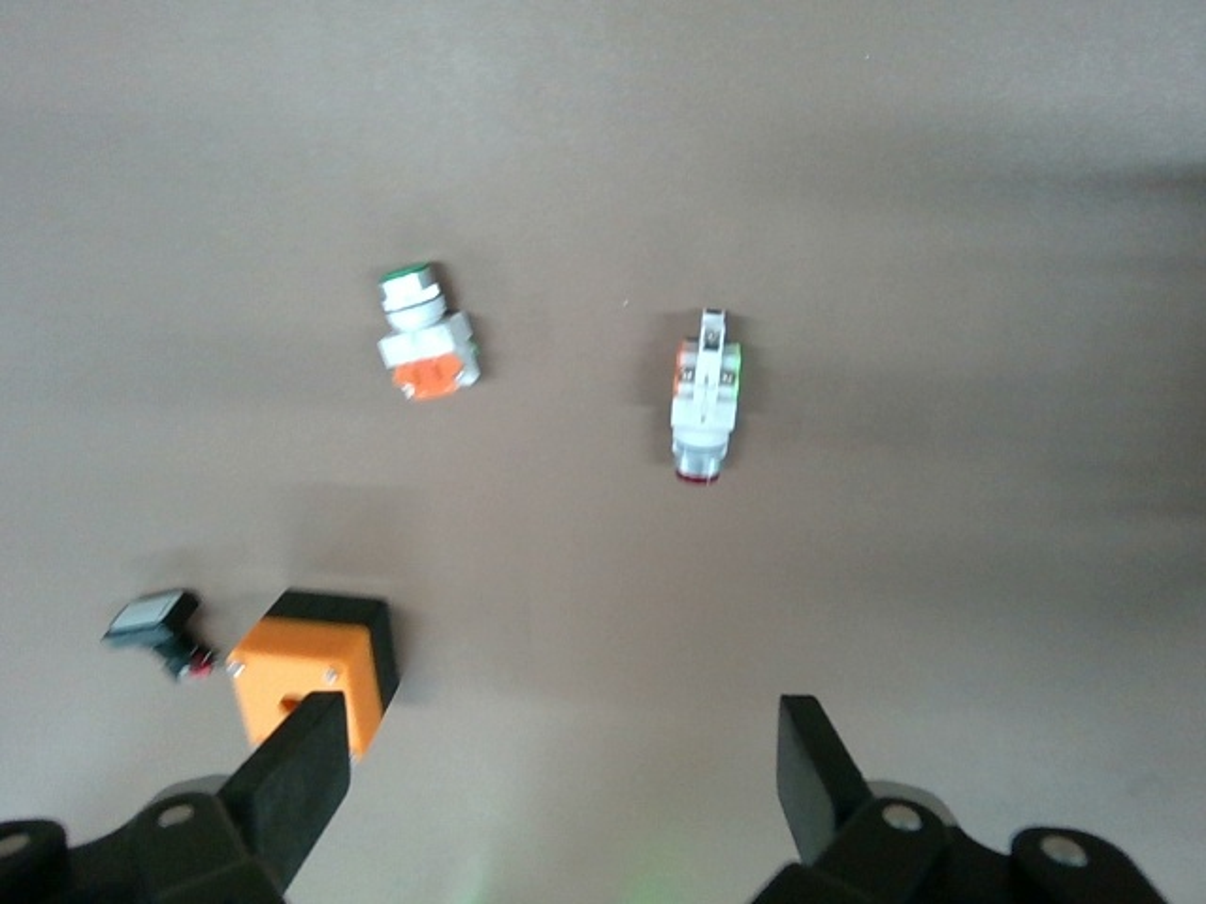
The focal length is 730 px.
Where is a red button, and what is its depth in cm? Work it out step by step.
Location: (703, 394)
Edge pixels: (696, 481), (715, 309)
Size in pixels = √((715 − 696)² + (481 − 309)²) = 173 px
Physical size ≈ 8.5 cm
Distance from the camera = focal length × physical size ÷ size in pixels = 730 × 8.5 ÷ 173 = 35.9 cm
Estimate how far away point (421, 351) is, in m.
0.36
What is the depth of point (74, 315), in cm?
40.1
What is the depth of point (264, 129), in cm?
34.6
